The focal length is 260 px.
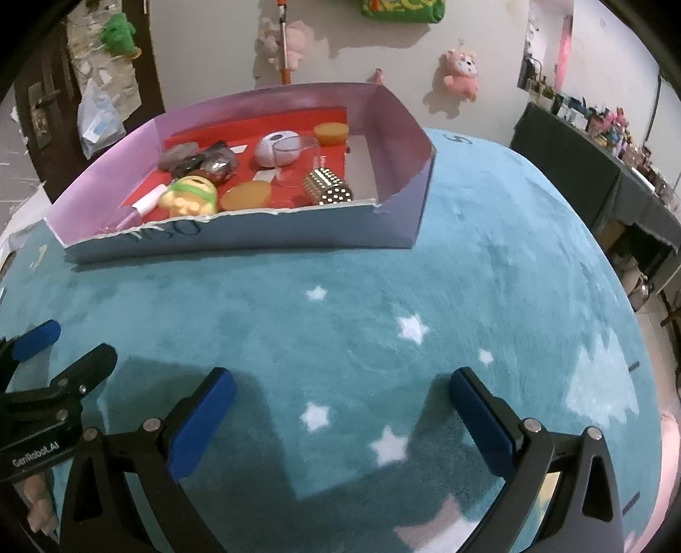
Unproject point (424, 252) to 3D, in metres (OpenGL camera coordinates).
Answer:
(0.053, 0.027, -0.158)

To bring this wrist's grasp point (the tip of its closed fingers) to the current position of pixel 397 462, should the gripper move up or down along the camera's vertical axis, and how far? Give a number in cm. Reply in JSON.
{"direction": "down", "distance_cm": 3.3}

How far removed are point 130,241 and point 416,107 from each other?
126.1cm

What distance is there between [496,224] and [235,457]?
0.231m

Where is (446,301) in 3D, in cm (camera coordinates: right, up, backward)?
(5.8, -0.4, -13.7)

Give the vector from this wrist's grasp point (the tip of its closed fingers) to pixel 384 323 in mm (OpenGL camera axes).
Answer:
(20, 23, 0)

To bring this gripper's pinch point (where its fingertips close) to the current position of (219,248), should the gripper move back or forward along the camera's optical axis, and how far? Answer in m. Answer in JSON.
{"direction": "forward", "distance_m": 0.025}

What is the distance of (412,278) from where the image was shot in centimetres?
14.6

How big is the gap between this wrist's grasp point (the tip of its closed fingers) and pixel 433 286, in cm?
6.8

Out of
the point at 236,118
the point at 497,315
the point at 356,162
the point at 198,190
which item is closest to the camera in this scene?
the point at 497,315

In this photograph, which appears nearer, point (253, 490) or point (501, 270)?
point (253, 490)

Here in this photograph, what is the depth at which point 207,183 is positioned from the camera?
0.163m

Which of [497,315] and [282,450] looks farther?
[497,315]

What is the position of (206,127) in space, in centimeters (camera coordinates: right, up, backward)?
(-17.8, 22.1, -25.7)

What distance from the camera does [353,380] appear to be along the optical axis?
11.3cm

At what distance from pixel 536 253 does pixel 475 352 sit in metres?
0.114

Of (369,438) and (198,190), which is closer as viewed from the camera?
(369,438)

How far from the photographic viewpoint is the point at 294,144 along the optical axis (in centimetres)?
18.0

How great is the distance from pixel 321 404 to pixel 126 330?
0.132m

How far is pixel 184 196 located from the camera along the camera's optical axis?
0.480ft

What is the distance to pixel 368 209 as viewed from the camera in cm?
12.3

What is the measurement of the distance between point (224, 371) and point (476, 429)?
10.4cm

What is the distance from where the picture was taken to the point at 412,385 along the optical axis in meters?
0.111

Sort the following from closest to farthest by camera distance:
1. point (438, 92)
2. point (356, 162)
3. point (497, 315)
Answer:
point (497, 315) < point (356, 162) < point (438, 92)

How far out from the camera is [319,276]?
147 mm

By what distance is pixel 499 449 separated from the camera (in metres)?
0.061

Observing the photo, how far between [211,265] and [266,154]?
0.125 m
